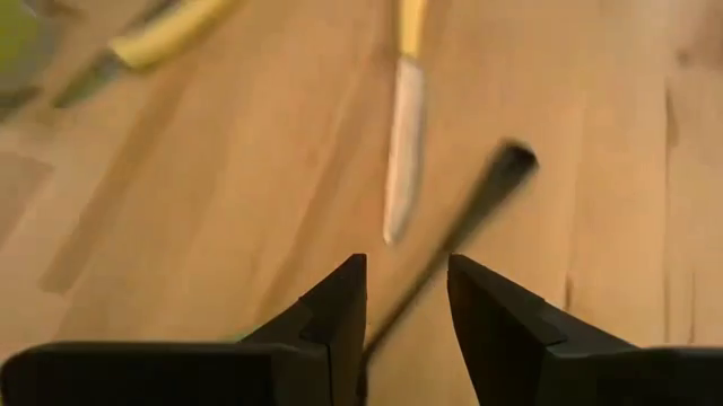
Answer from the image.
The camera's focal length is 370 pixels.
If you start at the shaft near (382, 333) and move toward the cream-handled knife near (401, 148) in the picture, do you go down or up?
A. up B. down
A
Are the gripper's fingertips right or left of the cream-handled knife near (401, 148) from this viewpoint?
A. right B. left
B
